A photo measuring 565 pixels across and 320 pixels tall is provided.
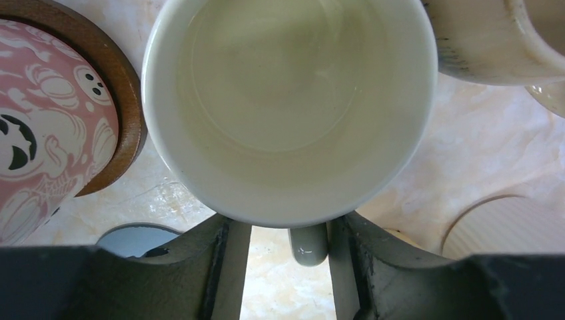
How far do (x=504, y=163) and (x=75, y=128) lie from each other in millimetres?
259

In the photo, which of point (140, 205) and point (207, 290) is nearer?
point (207, 290)

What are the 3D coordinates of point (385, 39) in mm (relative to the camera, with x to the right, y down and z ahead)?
(32, -40, 95)

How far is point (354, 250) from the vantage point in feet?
0.28

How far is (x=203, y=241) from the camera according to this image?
8.3 centimetres

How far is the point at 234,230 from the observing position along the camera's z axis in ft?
0.34

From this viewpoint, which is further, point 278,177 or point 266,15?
point 266,15

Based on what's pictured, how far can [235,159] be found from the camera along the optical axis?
104 mm

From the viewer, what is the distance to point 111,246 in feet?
0.66

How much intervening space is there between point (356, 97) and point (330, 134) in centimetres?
1.8

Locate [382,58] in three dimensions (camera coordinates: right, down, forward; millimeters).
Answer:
(33, -35, 99)

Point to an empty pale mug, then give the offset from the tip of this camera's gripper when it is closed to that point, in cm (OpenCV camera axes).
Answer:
(286, 107), offset (0.0, -4.3, -2.0)

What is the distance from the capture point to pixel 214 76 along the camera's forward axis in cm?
11.7

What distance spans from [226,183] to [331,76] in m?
0.07

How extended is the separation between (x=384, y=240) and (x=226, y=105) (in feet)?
0.26

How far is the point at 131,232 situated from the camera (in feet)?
0.65

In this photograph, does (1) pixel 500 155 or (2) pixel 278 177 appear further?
(1) pixel 500 155

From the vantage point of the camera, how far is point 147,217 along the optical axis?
0.20 m
